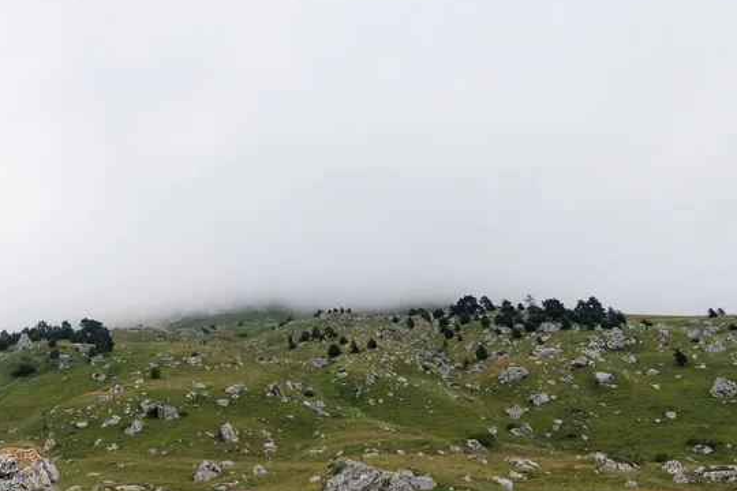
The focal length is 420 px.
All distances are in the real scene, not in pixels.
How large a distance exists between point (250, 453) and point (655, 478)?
55.2 metres

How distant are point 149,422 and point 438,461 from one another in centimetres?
5444

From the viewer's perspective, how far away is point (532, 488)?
42946 millimetres

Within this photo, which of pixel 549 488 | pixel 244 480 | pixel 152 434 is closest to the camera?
pixel 549 488

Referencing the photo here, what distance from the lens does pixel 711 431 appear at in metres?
73.1

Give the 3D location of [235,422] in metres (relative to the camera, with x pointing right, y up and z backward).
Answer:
(-24.65, -33.00, -76.61)

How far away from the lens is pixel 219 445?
223ft

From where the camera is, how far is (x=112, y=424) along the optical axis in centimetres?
7369

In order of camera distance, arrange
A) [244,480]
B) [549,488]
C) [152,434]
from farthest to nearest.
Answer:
[152,434]
[244,480]
[549,488]

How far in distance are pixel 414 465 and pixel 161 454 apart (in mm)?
41267

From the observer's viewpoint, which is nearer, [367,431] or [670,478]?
[670,478]

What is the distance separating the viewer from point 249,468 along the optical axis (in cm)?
5777

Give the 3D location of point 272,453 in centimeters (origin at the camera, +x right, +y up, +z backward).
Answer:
(-1566, -3402, -6717)

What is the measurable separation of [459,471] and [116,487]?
38.9 meters

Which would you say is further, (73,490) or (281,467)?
(281,467)

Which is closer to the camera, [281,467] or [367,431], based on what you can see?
[281,467]

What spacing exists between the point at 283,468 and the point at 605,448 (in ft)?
176

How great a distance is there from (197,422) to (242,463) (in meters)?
18.1

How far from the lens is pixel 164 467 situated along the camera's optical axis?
56.5 metres

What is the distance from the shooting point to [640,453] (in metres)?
66.4

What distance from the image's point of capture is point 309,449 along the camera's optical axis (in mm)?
66306

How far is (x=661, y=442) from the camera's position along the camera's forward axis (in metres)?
71.4

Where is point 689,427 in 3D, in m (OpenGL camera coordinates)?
(56.97, -32.74, -75.11)
